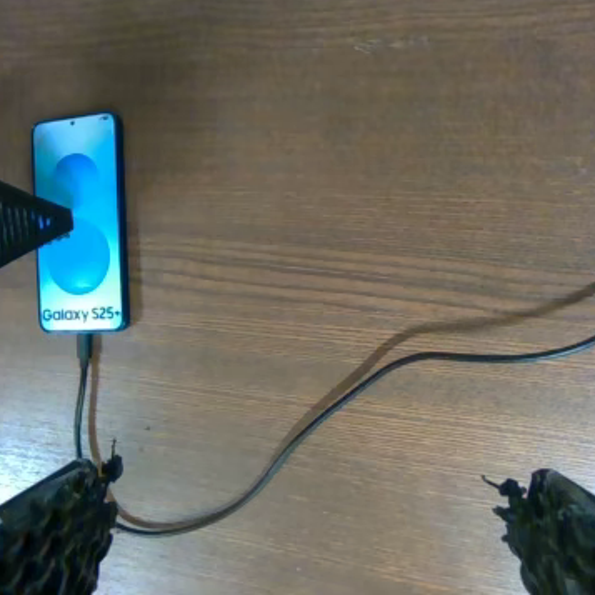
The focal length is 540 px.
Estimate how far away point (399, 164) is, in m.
0.35
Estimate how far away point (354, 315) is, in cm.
35.8
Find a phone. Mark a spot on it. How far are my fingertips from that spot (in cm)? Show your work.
Where the fingertips would meet: pixel (317, 492), depth ≈ 9.5 cm
Phone: pixel (84, 302), depth ≈ 40.0 cm
Ahead = object depth - fingertip depth = 40.0 - 9.5 = 30.5 cm
Right of the fingertips ≈ -17.3 cm
Down from the fingertips ≈ -2.8 cm
Straight-line distance = √(ahead² + right² + down²) = √(30.5² + (-17.3)² + (-2.8)²) = 35.2 cm
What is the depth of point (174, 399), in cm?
39.1
